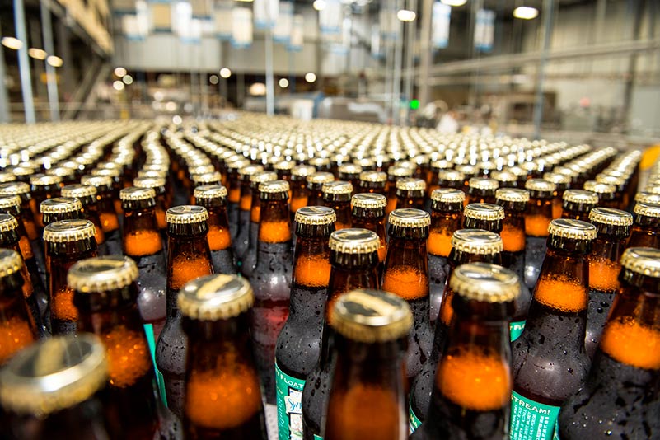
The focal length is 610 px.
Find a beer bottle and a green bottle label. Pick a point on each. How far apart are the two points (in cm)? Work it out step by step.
Beer bottle: pixel (270, 279), depth ≈ 48.9 cm
Green bottle label: pixel (153, 360), depth ≈ 44.9 cm
Difference in the image plane ≈ 10.0 cm
Depth difference = 48.9 − 44.9 = 4.0 cm
Distance = √(difference in the image plane² + depth difference²) = √(10.0² + 4.0²) = 10.8 cm
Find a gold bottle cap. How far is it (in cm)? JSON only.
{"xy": [372, 316], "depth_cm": 25.9}
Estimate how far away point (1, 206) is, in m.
0.45
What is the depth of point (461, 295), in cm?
28.7
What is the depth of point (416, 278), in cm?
38.9
